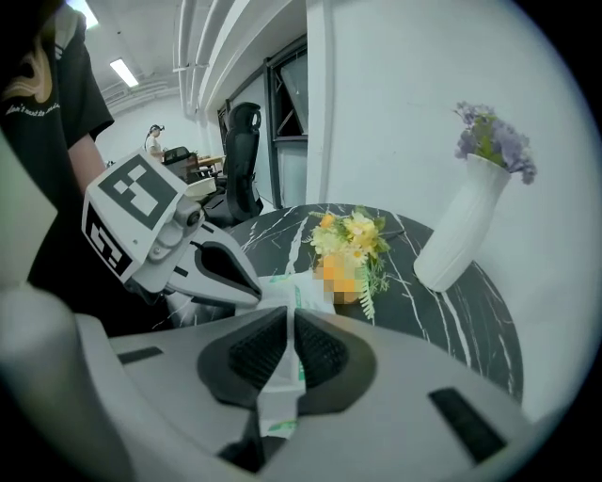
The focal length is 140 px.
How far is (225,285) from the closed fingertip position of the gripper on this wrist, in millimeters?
74

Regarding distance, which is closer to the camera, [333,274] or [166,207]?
[166,207]

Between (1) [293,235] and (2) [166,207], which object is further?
(1) [293,235]

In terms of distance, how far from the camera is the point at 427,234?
34.2 centimetres

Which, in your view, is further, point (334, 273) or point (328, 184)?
point (328, 184)

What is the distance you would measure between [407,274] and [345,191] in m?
0.487

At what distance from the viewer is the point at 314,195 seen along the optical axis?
0.748 meters

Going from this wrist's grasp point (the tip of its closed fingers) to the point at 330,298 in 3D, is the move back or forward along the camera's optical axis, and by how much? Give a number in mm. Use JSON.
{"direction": "forward", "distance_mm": 64}

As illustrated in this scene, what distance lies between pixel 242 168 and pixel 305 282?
0.995m

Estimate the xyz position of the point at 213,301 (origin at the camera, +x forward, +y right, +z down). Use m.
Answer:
(0.127, -0.085, 0.063)

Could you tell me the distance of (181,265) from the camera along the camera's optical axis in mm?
111

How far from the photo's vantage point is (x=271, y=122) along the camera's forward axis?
46.58 inches

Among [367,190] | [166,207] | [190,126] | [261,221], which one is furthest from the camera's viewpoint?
[190,126]

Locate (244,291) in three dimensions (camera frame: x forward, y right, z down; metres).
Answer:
(0.150, -0.059, 0.058)

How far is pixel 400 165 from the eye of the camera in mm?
386

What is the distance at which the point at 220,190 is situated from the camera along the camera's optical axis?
4.517ft

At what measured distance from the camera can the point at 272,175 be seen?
154.2 cm

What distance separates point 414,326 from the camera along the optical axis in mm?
162

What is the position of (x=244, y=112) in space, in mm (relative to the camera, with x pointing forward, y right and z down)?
(645, -307, -762)

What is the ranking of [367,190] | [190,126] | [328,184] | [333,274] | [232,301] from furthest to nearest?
[190,126] > [328,184] > [367,190] > [333,274] > [232,301]

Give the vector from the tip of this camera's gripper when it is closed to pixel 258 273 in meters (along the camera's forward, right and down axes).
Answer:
(0.152, -0.064, 0.010)

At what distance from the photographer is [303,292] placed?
6.82 inches

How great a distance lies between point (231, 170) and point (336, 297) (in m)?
0.882

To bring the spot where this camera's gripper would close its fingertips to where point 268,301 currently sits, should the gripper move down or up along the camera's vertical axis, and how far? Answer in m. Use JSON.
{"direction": "down", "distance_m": 0.022}

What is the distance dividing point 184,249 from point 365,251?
0.240 m

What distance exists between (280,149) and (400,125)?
4.331 feet

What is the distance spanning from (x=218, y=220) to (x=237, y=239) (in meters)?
0.812
